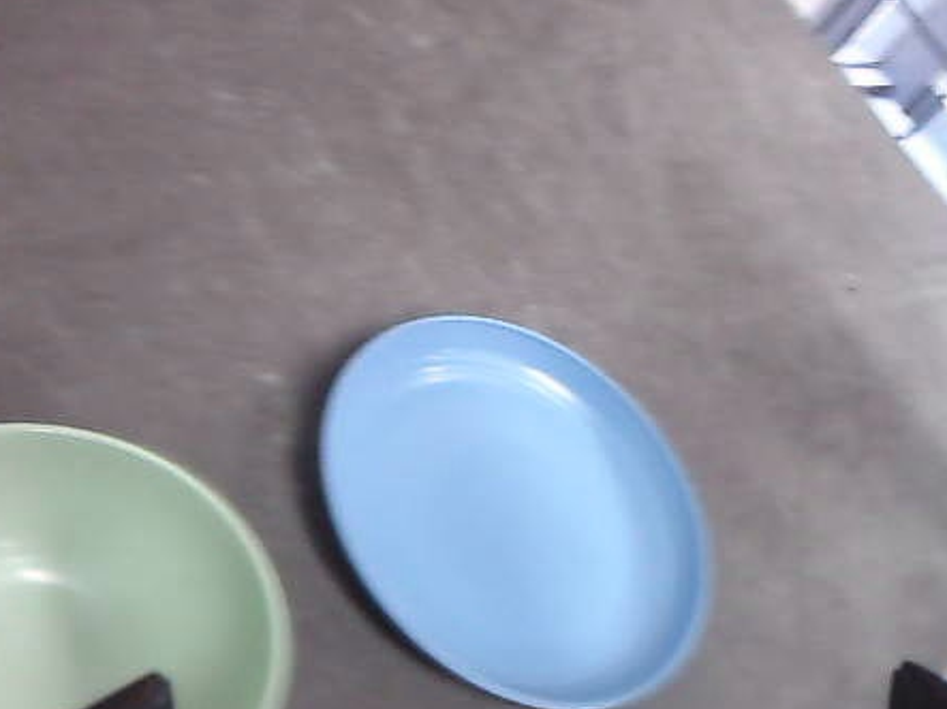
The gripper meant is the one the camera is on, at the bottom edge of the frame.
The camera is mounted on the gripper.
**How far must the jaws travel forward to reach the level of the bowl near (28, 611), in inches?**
The along-axis distance from the fingertips to the bowl near (28, 611) works out to 7.3 inches.

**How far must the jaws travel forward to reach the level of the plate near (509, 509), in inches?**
The along-axis distance from the fingertips to the plate near (509, 509) works out to 12.8 inches.

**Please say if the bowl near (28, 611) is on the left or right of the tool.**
The lateral correction needed for the bowl near (28, 611) is to the left.

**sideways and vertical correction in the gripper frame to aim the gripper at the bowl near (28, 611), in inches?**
To line the gripper up with the bowl near (28, 611) in its own frame, it should move 6.7 inches to the left and 3.6 inches down.

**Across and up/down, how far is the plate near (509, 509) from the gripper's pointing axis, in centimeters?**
To center the plate near (509, 509) on the tool axis, the gripper moves 1.4 centimeters to the left and 11.4 centimeters down.

